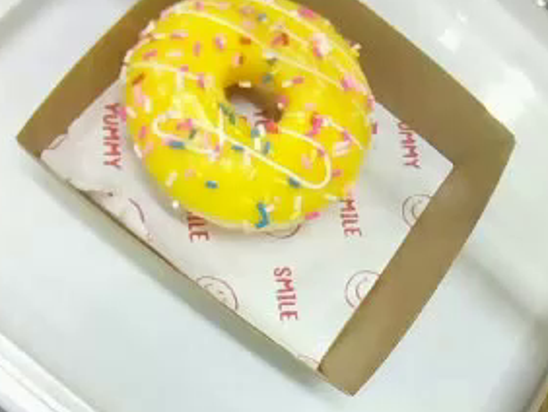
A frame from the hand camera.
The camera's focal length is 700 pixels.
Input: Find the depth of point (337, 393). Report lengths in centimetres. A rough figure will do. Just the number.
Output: 25
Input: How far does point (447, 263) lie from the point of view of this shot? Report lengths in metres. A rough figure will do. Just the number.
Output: 0.26
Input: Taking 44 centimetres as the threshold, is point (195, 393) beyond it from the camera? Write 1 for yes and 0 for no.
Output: 0
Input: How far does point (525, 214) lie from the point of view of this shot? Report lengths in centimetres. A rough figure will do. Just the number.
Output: 30
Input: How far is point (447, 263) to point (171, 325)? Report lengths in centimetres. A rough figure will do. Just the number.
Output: 10
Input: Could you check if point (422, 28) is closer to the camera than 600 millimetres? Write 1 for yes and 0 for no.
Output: 1
